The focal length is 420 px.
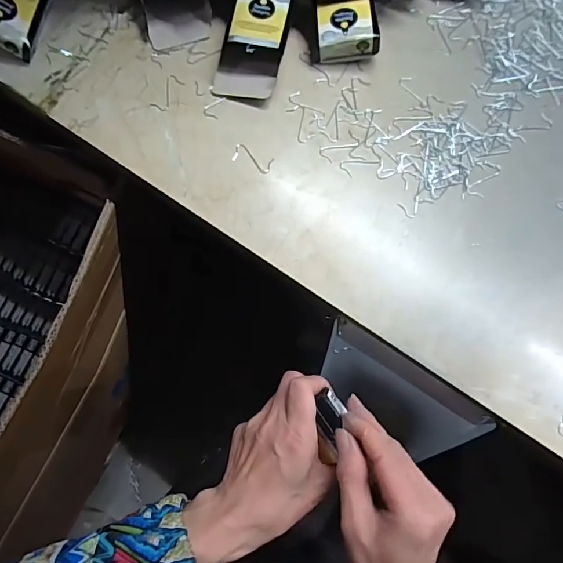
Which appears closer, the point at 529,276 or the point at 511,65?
the point at 529,276

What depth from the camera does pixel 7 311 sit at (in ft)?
2.18

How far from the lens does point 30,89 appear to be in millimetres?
384

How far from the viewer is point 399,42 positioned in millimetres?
410

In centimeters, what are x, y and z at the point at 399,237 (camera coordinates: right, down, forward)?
(9.7, -3.5, 35.8)

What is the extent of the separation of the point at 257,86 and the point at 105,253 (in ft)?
0.69

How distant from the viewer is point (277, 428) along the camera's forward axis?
0.975 ft

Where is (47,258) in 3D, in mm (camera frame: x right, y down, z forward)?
(-355, -33, 635)

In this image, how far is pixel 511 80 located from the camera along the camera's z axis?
0.40m

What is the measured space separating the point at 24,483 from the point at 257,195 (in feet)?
1.33

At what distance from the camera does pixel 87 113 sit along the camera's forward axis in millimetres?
381

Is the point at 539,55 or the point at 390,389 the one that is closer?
the point at 390,389

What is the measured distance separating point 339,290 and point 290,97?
0.18 metres

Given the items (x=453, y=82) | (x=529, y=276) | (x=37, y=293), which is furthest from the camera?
(x=37, y=293)

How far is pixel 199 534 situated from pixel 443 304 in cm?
25.4

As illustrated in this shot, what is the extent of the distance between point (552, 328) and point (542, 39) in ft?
0.87

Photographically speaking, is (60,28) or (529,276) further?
(60,28)

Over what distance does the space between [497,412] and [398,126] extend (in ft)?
0.82

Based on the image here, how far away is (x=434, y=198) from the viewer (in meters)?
0.37

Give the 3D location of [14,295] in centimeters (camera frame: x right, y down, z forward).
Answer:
(-43.4, 2.4, 67.2)

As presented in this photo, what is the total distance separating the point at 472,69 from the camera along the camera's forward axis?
1.330 feet

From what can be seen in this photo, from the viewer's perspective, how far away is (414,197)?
1.212 feet

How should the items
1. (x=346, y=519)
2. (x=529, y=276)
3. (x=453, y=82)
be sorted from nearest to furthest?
1. (x=346, y=519)
2. (x=529, y=276)
3. (x=453, y=82)
